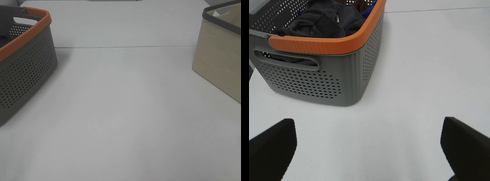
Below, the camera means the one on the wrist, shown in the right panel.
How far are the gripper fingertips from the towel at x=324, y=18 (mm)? Approximately 399 millimeters
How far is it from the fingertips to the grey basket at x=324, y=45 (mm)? Approximately 183 millimeters
